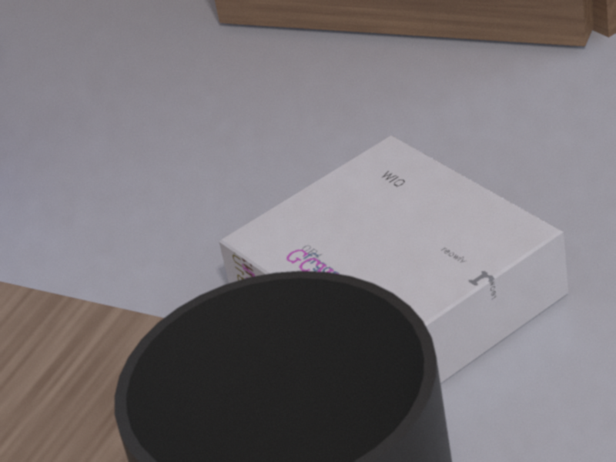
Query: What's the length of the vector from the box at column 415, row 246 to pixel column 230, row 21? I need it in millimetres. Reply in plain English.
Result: Roughly 211 mm in a straight line.
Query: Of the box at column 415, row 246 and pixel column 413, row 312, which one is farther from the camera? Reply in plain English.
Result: Probably the box at column 415, row 246.
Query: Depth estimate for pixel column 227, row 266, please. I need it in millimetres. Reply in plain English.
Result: That's 568 mm.
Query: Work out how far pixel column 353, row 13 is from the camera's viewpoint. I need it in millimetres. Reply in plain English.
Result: 693 mm, roughly.
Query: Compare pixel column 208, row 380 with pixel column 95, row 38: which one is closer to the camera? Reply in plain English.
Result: Closer: pixel column 208, row 380
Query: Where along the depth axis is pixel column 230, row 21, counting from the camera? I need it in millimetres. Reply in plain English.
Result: 719 mm, roughly.
